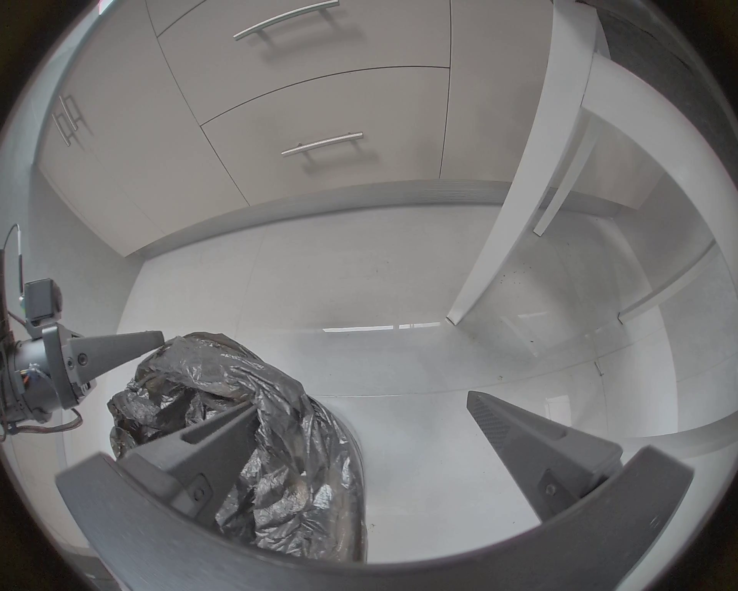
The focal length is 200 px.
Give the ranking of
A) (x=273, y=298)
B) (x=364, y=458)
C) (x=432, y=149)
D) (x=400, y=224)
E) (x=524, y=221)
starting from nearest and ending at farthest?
(x=524, y=221)
(x=364, y=458)
(x=432, y=149)
(x=273, y=298)
(x=400, y=224)

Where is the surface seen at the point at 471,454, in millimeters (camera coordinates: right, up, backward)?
(166, -256, -247)

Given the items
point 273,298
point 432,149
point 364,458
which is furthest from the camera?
point 273,298

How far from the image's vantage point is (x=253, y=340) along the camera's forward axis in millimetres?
384

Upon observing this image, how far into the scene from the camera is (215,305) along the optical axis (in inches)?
17.35

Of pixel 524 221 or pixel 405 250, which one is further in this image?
pixel 405 250

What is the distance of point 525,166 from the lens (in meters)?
0.106

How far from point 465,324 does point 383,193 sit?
37.0 centimetres

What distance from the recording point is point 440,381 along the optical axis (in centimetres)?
31.1

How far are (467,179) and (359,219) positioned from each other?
282mm

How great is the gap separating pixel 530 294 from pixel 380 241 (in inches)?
14.12

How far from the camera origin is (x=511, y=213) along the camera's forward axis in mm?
141

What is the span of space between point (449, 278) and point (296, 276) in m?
0.339

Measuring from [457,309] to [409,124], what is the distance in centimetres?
33.5

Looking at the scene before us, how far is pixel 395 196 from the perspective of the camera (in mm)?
486

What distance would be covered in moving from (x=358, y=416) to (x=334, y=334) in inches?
5.98

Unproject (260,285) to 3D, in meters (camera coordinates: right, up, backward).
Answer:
(-0.266, 0.026, -0.448)

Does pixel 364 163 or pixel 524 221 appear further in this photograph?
pixel 364 163

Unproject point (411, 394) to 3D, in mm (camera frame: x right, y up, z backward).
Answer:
(71, -164, -307)

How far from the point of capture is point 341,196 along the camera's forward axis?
19.13 inches

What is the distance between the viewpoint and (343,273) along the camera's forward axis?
1.418 ft

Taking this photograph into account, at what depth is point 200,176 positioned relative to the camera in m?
0.326

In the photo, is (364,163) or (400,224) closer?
(364,163)
